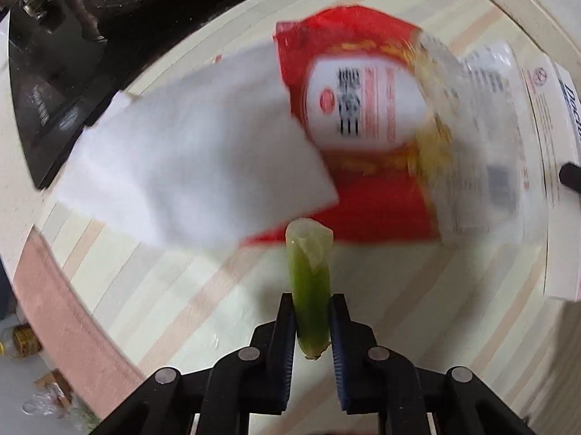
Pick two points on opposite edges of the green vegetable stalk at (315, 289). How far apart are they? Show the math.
True size ≈ 1.5 cm
Edge pixels: (291, 289), (331, 289)
Apparent size = 331 - 291 = 40 px
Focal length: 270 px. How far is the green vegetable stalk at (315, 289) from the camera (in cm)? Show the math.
Depth = focal length · true size / apparent size = 270 · 1.5 / 40 = 10.1 cm
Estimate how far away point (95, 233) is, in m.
0.11
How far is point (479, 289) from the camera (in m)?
0.13
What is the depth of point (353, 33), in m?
0.11
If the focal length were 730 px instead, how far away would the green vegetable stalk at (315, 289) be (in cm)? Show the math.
Depth = focal length · true size / apparent size = 730 · 1.5 / 40 = 27.4 cm
